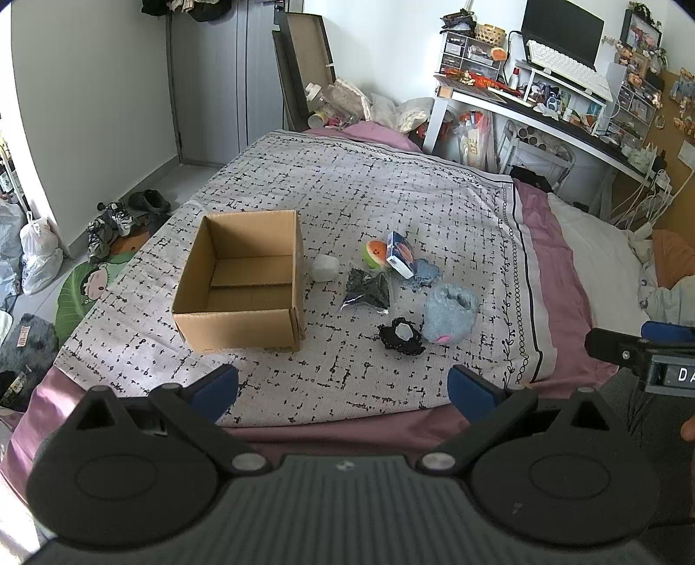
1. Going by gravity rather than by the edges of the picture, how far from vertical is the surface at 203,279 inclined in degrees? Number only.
6
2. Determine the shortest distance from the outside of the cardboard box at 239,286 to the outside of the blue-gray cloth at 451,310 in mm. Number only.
157
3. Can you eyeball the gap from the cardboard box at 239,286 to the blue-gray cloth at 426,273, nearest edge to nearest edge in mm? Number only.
166
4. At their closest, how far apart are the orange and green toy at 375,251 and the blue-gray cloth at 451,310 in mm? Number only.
104
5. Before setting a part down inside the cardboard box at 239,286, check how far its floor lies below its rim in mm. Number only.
87
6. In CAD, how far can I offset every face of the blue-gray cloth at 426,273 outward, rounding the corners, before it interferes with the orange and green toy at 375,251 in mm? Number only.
39
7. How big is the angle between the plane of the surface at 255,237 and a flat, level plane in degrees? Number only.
86
